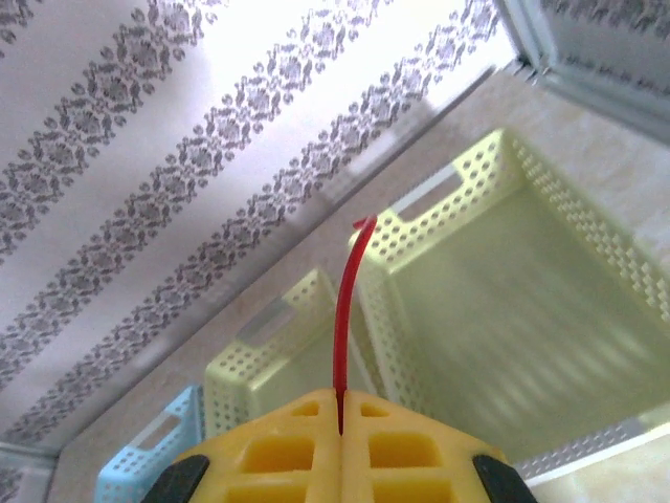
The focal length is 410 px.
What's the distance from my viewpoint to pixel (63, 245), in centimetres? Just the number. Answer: 62
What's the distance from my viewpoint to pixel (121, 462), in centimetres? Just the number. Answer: 56
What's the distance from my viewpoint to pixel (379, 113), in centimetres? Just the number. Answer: 61
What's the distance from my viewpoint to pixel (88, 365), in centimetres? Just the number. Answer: 78
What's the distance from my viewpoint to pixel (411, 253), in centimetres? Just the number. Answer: 50
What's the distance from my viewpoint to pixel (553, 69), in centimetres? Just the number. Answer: 57
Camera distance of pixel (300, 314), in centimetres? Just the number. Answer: 52
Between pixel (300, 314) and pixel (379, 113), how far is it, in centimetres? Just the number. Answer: 32
